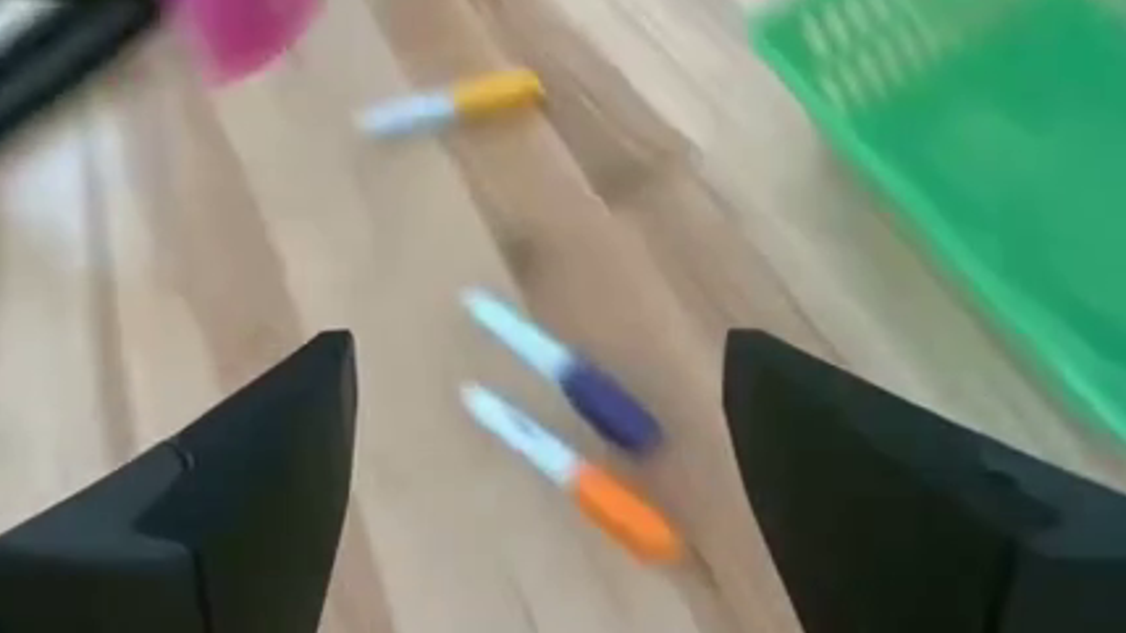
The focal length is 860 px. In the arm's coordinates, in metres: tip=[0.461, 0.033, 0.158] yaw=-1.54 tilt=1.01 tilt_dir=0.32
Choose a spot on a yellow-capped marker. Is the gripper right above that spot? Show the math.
Yellow-capped marker: at (502, 90)
Going straight down, the gripper lands at: (747, 583)
Error right in the image ~ -0.062 m
Error up in the image ~ 0.194 m
Image right, in the arm's axes = (cos(yaw), sin(yaw)) = (cos(-1.54), sin(-1.54)) = (0.031, -1.000)
Image up, in the arm's axes = (-sin(yaw), cos(yaw)) = (1.000, 0.031)
Move = error right * image right + error up * image up = -0.062 * (0.031, -1.000) + 0.194 * (1.000, 0.031) = (0.192, 0.068) m
New position = tip + move = (0.461, 0.033) + (0.192, 0.068) = (0.653, 0.101) m
Distance to move = sqrt(0.192**2 + 0.068**2) = 0.204 m
Lined up (within 0.02 m)? 0.204 >= 0.02, so no
